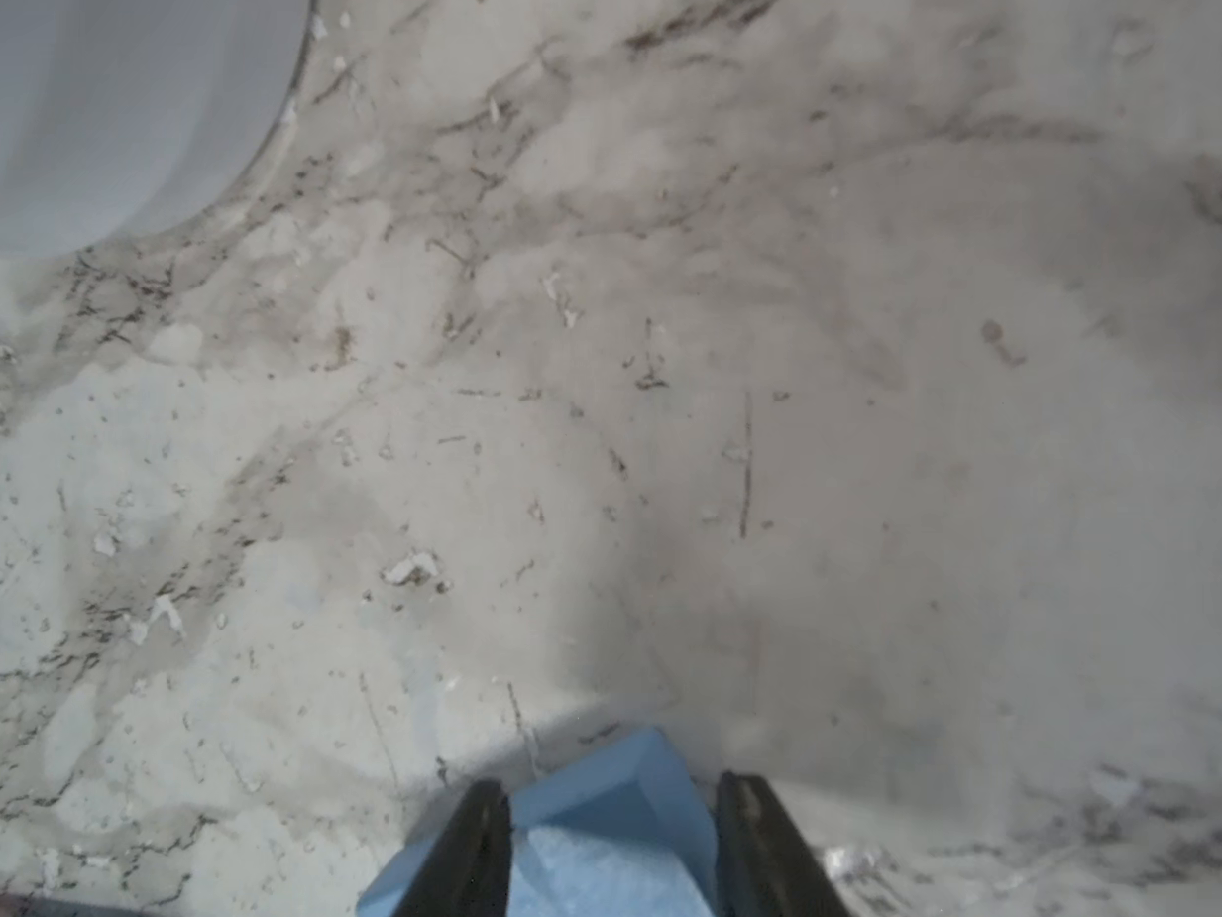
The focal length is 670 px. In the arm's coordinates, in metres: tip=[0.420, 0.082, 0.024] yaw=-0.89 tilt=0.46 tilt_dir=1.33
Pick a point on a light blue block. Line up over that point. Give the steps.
Light blue block: pixel (600, 882)
Where the gripper would land: (603, 821)
Gap right in the picture: about -0.001 m
Gap up in the picture: about -0.009 m
Picture right, in the arm's axes = (cos(yaw), sin(yaw)) = (cos(-0.89), sin(-0.89)) = (0.629, -0.777)
Picture up, in the arm's axes = (-sin(yaw), cos(yaw)) = (0.777, 0.629)
Move = gap right * picture right + gap up * picture up = -0.001 * (0.629, -0.777) + (-0.009) * (0.777, 0.629) = (-0.008, -0.005) m
Target = tip + move = (0.420, 0.082) + (-0.008, -0.005) = (0.412, 0.077) m
Distance to move = sqrt((-0.008)^2 + (-0.005)^2) = 0.009 m
Lined up before the move (within 0.02 m)? 0.009 < 0.02, so yes
